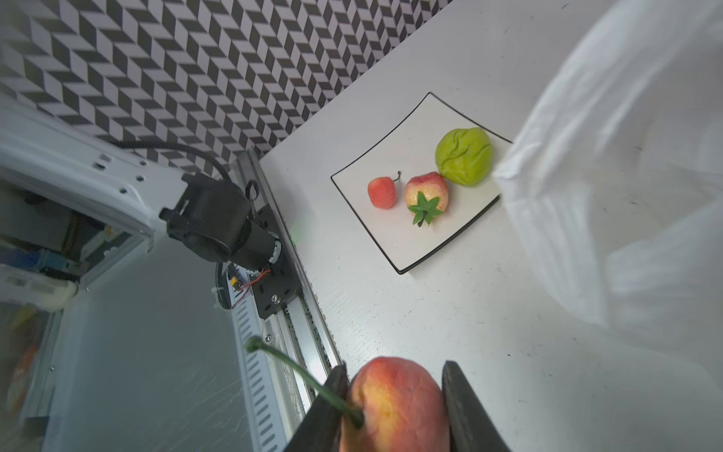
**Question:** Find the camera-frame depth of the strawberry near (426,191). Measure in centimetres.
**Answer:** roughly 31.4 cm

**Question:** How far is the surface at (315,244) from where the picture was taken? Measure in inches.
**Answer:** roughly 15.4 in

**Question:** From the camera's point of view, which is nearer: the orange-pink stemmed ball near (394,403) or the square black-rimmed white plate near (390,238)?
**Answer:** the orange-pink stemmed ball

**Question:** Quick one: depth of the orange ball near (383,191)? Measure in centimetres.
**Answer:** roughly 35.0 cm

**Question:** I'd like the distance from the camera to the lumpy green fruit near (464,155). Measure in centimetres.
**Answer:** roughly 30.8 cm

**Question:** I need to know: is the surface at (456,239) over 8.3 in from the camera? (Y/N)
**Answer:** Y

